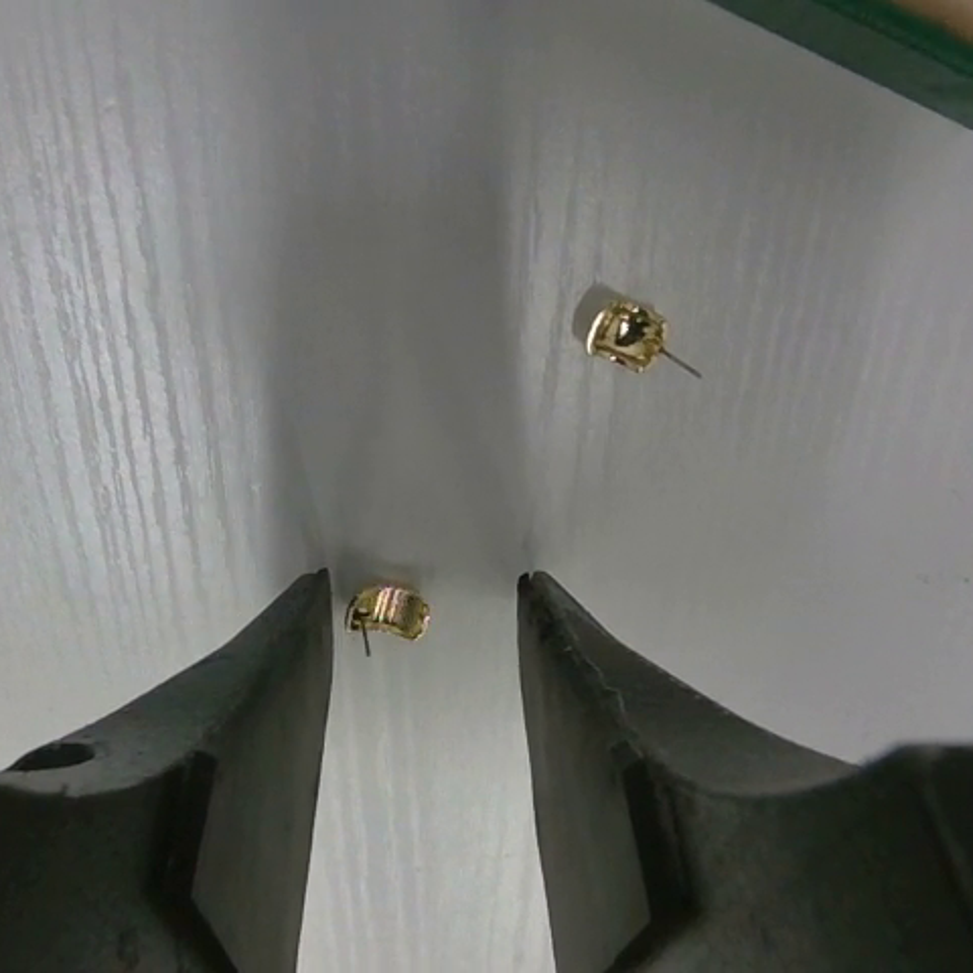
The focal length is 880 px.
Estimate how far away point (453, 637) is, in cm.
15.9
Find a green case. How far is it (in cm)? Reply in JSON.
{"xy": [939, 76], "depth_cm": 10.8}
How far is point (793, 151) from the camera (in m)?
0.13
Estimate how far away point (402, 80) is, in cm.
12.0
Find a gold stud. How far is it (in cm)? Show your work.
Pixel: (390, 609)
Endpoints: (347, 626), (426, 602)
Apparent size = √((426 − 347)² + (626 − 602)²) = 83 px
Actual size ≈ 1.5 cm
Depth = focal length × actual size / apparent size = 880 × 1.5 / 83 = 15.9 cm
